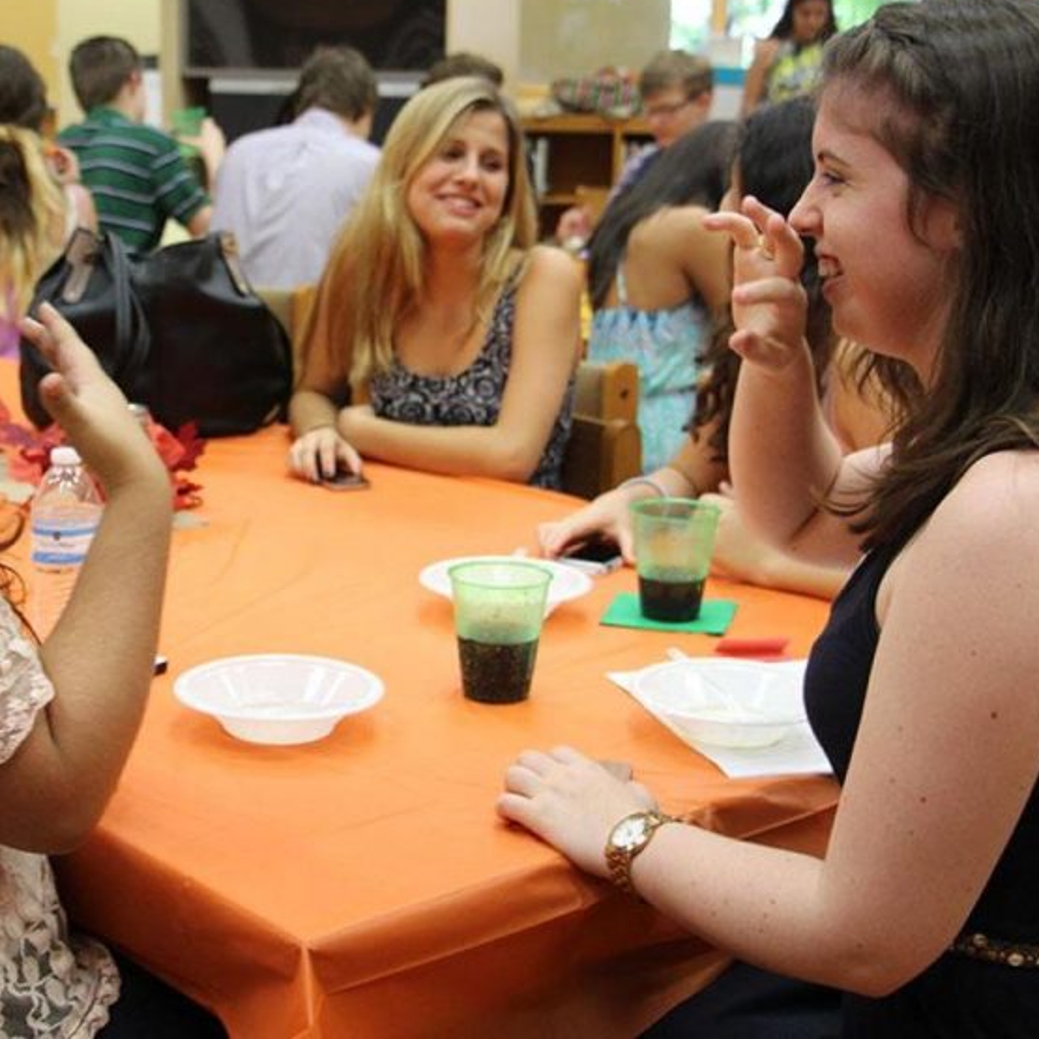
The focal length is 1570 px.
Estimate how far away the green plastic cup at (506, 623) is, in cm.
159.9
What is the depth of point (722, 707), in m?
1.60
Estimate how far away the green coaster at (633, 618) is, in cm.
190.0
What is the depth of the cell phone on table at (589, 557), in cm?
218.0
